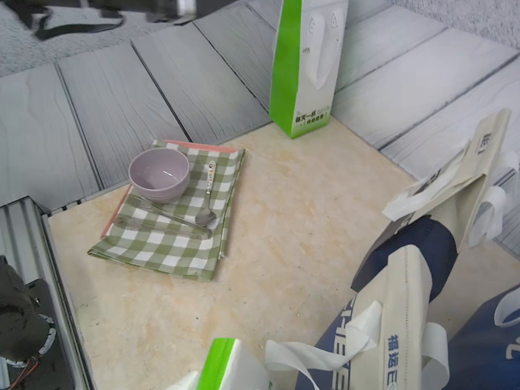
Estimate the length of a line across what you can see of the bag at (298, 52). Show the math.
Actual span ≈ 13.6 cm
Endpoints: (275, 49), (339, 60)
Span in the image = √((339 − 275)² + (60 − 49)²) = 65 px
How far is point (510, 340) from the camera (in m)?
0.294
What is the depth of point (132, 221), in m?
0.537
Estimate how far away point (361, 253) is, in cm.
51.2
